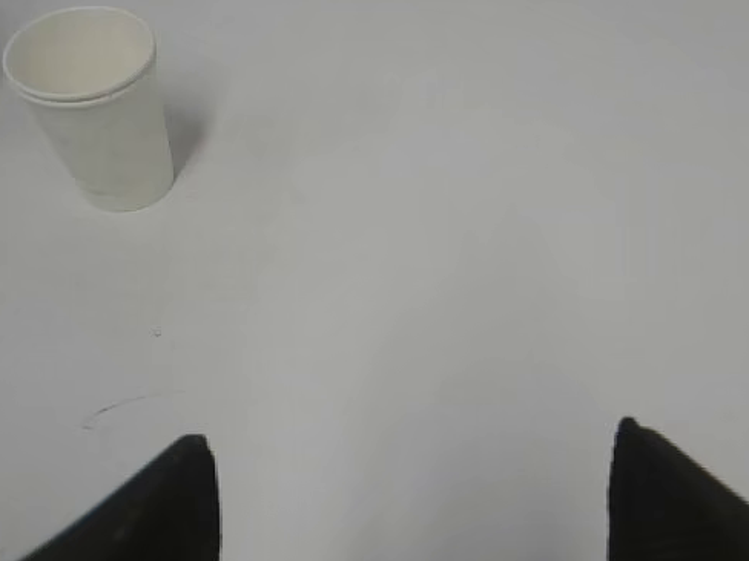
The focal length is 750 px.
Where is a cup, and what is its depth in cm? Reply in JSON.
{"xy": [94, 106], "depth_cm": 36.9}
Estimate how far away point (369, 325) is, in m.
0.394
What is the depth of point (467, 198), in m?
0.449
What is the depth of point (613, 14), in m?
0.562
